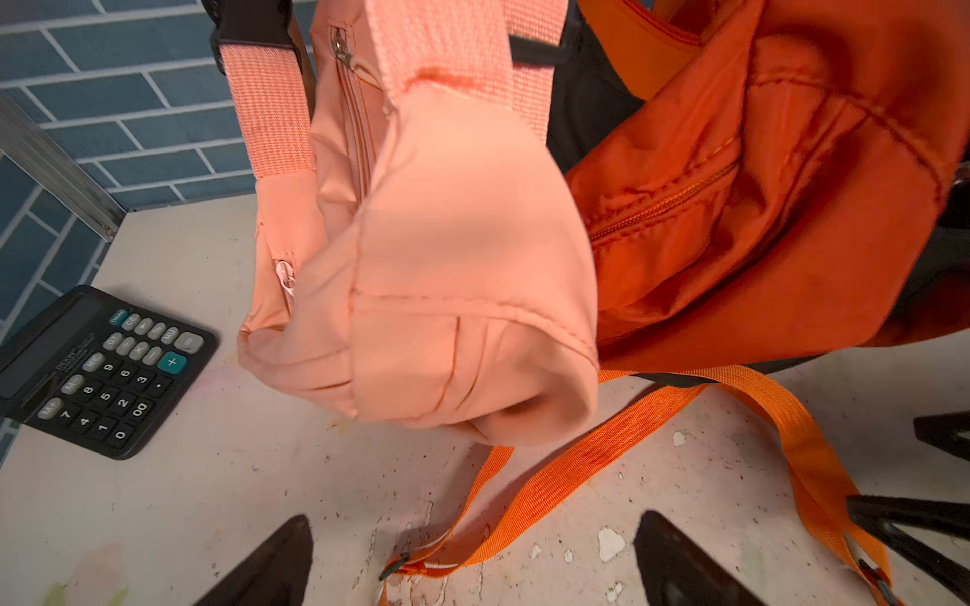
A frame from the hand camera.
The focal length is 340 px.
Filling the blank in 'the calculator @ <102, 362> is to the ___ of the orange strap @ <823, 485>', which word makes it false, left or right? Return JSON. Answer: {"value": "right"}
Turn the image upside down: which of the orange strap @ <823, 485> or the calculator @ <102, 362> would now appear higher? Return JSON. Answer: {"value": "the orange strap"}
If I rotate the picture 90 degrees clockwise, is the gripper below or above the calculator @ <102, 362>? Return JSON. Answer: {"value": "below"}
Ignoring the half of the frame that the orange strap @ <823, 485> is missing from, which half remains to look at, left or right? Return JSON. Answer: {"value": "right"}
